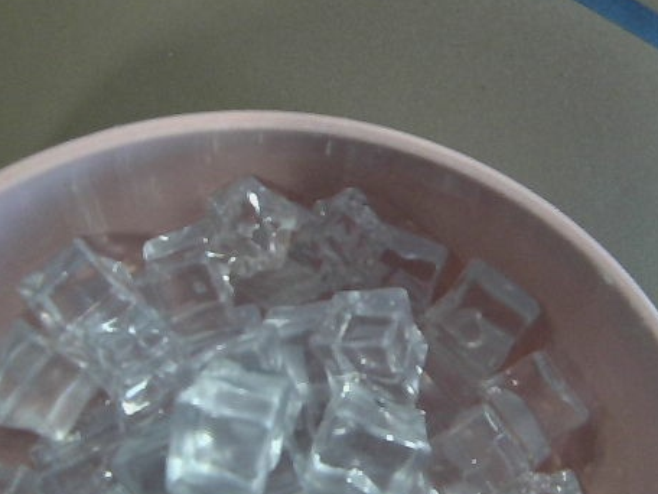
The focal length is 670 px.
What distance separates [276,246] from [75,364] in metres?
0.061

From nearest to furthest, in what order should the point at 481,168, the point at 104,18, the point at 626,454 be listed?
the point at 481,168 → the point at 626,454 → the point at 104,18

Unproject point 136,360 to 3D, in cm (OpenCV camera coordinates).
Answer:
(-4.8, 2.8, 17.2)

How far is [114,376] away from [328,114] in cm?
10.5

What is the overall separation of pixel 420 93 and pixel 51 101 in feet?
0.395

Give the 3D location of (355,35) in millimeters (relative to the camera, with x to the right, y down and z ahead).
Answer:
(9, -70, 219)

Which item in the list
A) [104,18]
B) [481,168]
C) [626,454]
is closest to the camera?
[481,168]

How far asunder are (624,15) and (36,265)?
0.647 ft

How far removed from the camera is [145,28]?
8.60 inches

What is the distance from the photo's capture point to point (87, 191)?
0.146 meters

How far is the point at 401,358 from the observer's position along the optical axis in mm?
172

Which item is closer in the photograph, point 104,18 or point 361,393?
point 361,393

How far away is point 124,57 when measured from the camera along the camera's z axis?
0.720ft

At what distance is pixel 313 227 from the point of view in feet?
0.571

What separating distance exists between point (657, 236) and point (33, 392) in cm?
20.2

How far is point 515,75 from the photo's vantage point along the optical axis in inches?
8.68

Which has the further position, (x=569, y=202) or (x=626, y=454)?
(x=569, y=202)

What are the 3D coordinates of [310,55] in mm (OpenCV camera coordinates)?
(-6, -63, 219)

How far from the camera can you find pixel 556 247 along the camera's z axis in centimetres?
13.5

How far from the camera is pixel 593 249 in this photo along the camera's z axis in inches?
5.06

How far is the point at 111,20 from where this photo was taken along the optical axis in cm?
21.8

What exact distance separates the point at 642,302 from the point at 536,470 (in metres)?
0.068

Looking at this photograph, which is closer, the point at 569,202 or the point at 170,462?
the point at 170,462
